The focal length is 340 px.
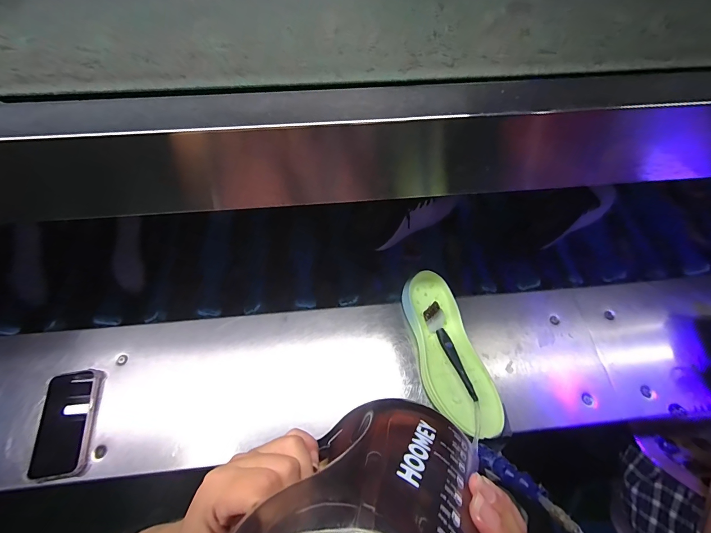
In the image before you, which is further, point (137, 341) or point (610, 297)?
point (610, 297)

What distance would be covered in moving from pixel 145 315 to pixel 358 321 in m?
0.417

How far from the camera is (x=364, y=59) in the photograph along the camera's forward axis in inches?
11.97

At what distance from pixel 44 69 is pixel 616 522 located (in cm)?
139.3

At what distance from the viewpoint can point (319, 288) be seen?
0.719 metres

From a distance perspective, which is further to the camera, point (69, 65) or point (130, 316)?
point (130, 316)

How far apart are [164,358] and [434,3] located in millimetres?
645

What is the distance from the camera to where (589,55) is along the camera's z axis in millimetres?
316

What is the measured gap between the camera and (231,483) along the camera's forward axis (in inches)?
7.03

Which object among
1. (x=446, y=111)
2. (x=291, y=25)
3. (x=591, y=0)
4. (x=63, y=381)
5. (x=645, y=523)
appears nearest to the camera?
(x=446, y=111)

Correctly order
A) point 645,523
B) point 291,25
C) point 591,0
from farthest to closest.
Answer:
point 645,523 → point 591,0 → point 291,25

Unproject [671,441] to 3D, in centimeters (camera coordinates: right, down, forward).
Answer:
(63.0, 34.9, 67.2)

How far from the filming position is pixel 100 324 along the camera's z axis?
2.136 feet

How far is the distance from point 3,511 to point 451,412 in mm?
1275

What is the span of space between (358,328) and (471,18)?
1.532 ft

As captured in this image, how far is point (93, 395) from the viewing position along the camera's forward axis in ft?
1.803

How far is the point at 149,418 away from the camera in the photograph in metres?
0.550

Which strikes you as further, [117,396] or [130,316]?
[130,316]

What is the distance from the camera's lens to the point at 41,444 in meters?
0.515

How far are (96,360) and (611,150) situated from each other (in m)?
1.060

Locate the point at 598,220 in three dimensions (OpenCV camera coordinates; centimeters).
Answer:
(56.9, -10.8, 78.9)

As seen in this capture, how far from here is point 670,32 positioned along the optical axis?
0.336 m

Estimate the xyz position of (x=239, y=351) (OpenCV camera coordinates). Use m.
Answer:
(-0.203, 0.149, 0.591)
